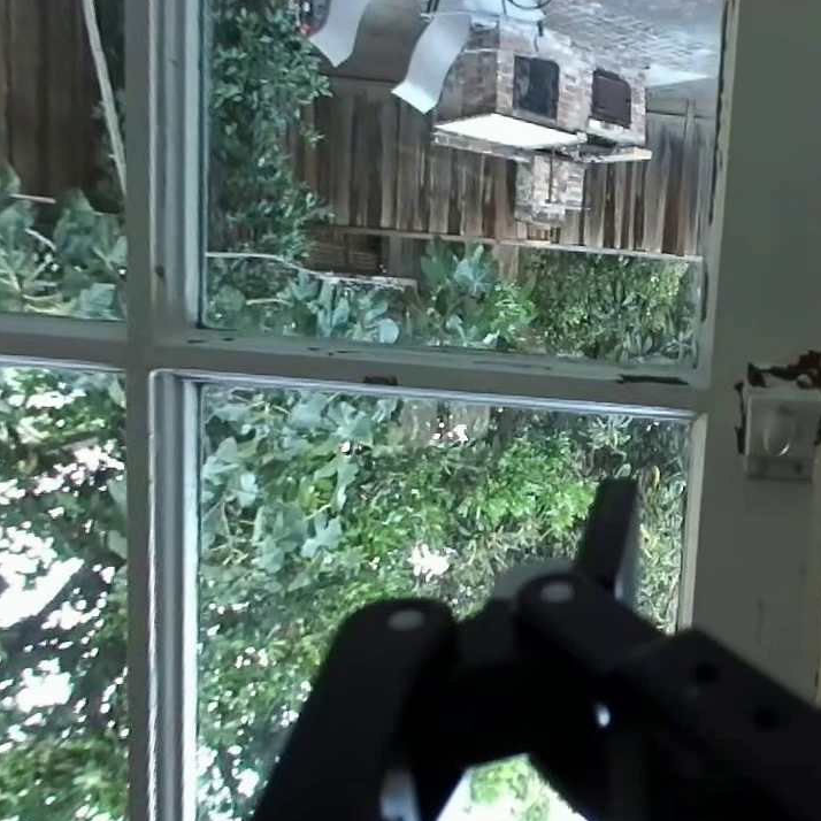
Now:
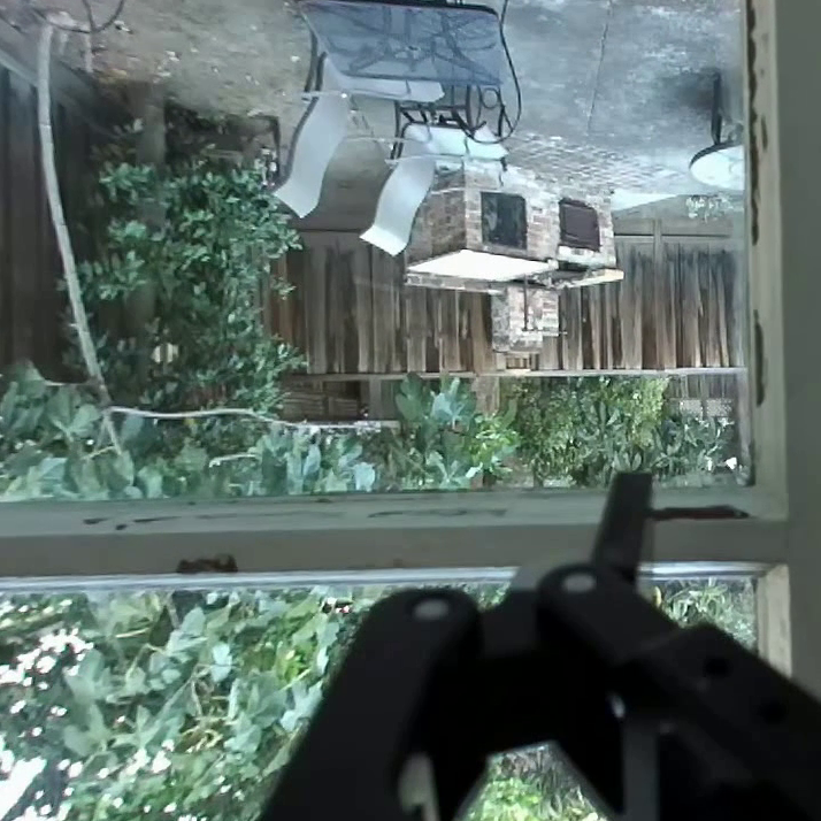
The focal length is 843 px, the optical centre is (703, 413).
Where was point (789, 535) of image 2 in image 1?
[710, 397]
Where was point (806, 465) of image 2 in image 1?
[723, 358]
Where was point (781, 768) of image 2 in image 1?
on the gripper
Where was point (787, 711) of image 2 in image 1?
on the gripper
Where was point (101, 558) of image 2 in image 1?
[317, 370]
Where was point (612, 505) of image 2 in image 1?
on the gripper
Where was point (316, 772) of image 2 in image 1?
on the gripper
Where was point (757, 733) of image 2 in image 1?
on the gripper
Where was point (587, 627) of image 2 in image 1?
on the gripper
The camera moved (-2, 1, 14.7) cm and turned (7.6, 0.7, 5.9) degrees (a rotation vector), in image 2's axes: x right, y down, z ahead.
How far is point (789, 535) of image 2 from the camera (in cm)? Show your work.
In image 1: (710, 397)
Lens distortion: small
Corrected for the turn = (710, 397) rotated by (-7.6, -0.7, -5.9) degrees = (704, 509)
Shift in x = 704 − 789 = -85 px
Pixels from centre = 704 − 703 = 1 px
Depth = (focal length × move right − pixels from centre × move ahead) ÷ shift = (843 × (-2) − 1 × 14.7) ÷ (-85) = (-1686 − 14.7) ÷ (-85) = -1700.7 ÷ (-85) = 20.0 cm
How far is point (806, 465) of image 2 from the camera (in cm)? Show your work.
In image 1: (723, 358)
Lens distortion: small
Corrected for the turn = (723, 358) rotated by (-7.6, -0.7, -5.9) degrees = (713, 469)
Shift in x = 713 − 806 = -93 px
Pixels from centre = 713 − 703 = 10 px
Depth = (focal length × move right − pixels from centre × move ahead) ÷ shift = (843 × (-2) − 10 × 14.7) ÷ (-93) = (-1686 − 147) ÷ (-93) = -1833 ÷ (-93) = 19.7 cm
